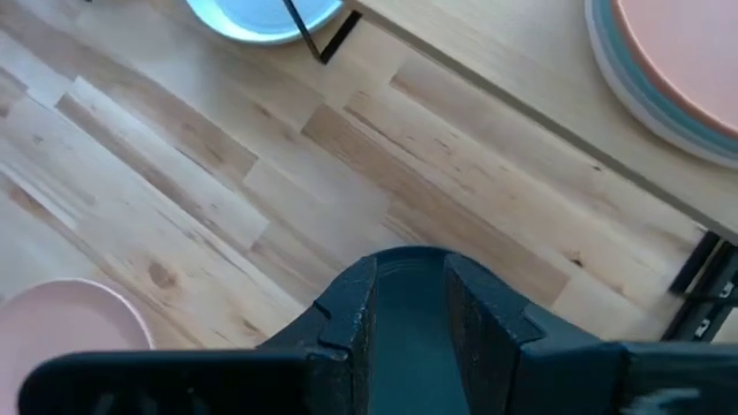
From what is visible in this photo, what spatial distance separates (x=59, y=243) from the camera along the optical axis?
385 millimetres

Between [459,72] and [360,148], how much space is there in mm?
158

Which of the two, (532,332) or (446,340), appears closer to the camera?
(532,332)

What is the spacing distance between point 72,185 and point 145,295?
148mm

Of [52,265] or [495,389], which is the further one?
[52,265]

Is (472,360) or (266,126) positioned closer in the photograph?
(472,360)

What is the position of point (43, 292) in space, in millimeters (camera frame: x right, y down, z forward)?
(-322, 81, 358)

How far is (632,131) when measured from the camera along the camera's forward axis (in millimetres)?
203

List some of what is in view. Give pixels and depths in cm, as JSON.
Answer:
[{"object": "shelf", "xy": [496, 93], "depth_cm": 22.4}, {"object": "dark teal plate", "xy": [406, 277], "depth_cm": 33.8}]

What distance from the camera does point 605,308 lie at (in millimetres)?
330

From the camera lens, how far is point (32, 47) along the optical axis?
1.380 feet

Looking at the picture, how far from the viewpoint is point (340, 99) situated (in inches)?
14.89

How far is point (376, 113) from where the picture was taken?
0.37 metres

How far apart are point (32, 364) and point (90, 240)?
0.427 ft

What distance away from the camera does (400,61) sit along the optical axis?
1.240ft

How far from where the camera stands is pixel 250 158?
379mm

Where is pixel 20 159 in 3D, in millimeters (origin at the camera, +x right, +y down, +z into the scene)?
(-387, -53, 403)

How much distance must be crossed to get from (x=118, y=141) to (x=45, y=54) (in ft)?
0.47
